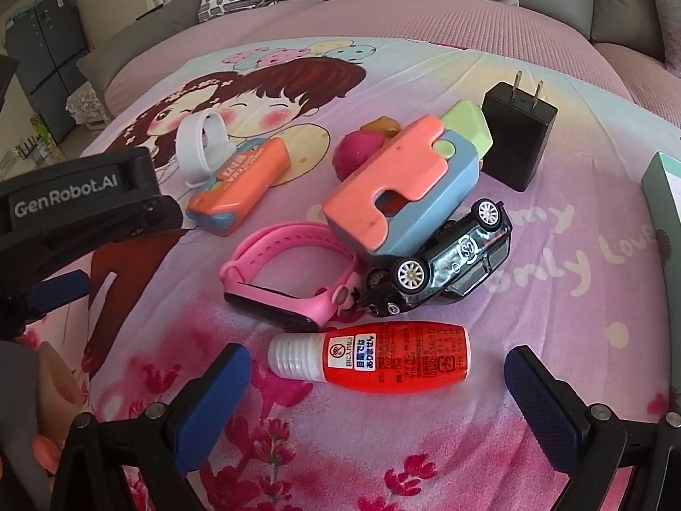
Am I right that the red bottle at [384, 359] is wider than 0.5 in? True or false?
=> true
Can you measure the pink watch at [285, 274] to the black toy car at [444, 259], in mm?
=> around 76 mm
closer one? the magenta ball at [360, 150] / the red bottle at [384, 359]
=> the red bottle
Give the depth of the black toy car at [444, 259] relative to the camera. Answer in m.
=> around 0.108 m
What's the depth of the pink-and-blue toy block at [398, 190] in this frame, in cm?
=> around 11.7 cm
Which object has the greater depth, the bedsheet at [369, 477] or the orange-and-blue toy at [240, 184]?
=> the orange-and-blue toy
